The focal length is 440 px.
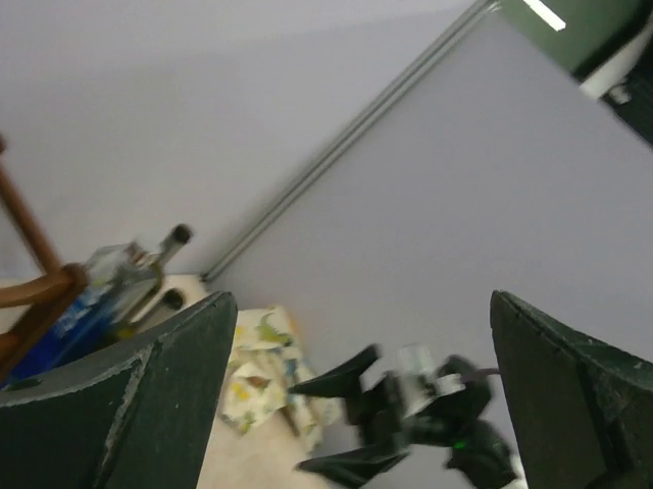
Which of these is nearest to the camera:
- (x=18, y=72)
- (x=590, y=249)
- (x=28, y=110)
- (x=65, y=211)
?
(x=18, y=72)

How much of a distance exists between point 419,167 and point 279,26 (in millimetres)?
437

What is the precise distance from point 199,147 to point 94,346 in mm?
380

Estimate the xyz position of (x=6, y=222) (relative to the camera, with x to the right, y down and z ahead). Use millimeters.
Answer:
(-473, -33, 687)

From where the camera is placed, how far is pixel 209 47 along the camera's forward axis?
63.9cm

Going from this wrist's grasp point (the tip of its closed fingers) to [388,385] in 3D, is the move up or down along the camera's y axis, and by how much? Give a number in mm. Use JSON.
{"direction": "down", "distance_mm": 151}

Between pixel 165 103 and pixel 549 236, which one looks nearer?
pixel 165 103

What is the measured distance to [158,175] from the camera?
2.613 ft

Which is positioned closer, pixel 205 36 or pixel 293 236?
pixel 205 36

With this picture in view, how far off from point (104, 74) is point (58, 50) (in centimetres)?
6.2

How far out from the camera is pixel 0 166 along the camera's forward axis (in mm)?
550

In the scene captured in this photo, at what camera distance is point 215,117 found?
2.495 feet

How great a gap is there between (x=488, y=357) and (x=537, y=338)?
859mm

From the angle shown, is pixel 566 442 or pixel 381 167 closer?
pixel 566 442

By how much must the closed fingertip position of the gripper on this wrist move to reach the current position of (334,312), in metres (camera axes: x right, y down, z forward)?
(0.008, 0.142, 0.902)

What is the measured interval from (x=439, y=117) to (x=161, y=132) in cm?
57.2

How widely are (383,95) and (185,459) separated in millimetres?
986

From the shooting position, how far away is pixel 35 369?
58.6cm

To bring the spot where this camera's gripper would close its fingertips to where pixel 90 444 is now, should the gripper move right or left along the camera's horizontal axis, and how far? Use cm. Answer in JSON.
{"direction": "left", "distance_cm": 5.0}

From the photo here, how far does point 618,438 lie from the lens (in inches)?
2.81

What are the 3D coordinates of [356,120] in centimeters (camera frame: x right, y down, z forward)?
(7.2, -28.9, 102.5)

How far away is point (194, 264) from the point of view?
1131mm

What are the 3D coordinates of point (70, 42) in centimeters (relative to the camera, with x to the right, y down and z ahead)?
(-29.2, -23.3, 52.5)

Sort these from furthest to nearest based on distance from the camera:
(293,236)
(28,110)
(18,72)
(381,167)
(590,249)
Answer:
(293,236) → (381,167) → (590,249) → (28,110) → (18,72)

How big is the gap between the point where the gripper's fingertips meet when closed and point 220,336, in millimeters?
46

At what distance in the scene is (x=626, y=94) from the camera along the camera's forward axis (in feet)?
8.682

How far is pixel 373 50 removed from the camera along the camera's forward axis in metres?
0.860
